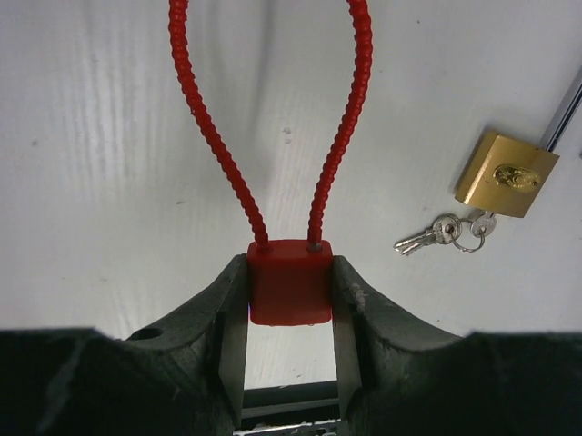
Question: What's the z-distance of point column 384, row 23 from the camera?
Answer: around 17.3 cm

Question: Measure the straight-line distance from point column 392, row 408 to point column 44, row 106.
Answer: around 17.8 cm

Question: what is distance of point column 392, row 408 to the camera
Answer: around 6.0 cm

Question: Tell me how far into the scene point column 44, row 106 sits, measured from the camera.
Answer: around 15.4 cm

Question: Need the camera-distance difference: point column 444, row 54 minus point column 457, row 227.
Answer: around -4.9 cm

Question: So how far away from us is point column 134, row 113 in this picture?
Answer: around 16.4 cm

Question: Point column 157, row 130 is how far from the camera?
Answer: around 16.9 cm

